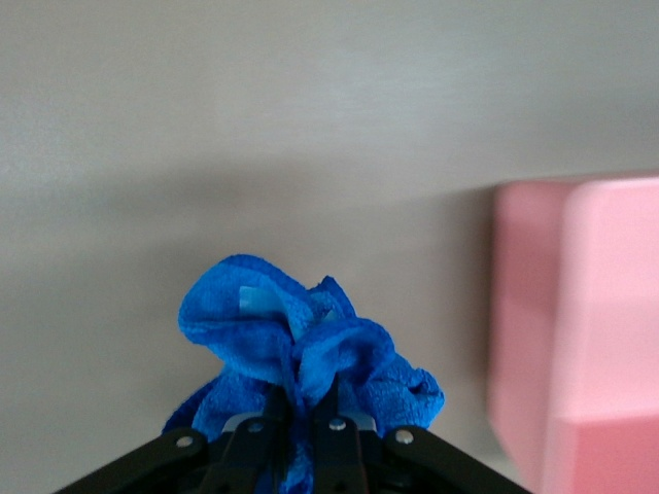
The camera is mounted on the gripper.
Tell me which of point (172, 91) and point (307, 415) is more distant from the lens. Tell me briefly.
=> I'd go with point (172, 91).
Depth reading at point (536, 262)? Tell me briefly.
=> Looks like 9.5 inches.
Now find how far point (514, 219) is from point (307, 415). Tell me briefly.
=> Best guess: 8.0 inches.
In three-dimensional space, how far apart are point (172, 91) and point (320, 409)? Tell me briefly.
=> approx 8.4 inches
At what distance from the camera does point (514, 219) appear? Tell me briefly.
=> Somewhere near 10.4 inches.
